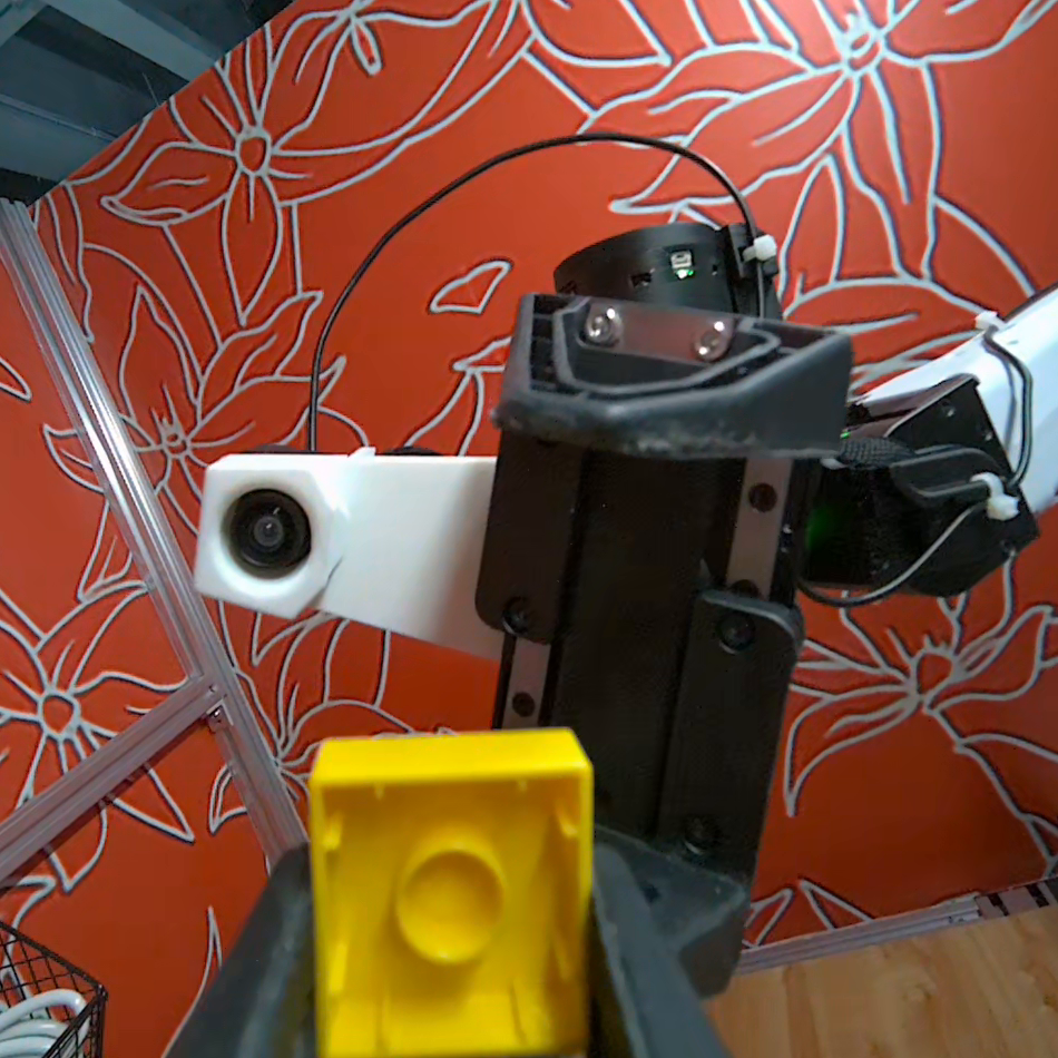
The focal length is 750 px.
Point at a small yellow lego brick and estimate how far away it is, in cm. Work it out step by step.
Pixel: (434, 868)
Endpoints: (315, 902), (590, 893)
Apparent size = sqrt((590 - 315)^2 + (902 - 893)^2) = 275 px
True size ≈ 2.9 cm
Depth = focal length * true size / apparent size = 750 * 2.9 / 275 = 7.9 cm
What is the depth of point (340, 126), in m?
0.714
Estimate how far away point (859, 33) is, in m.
0.597
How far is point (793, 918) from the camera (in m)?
0.703
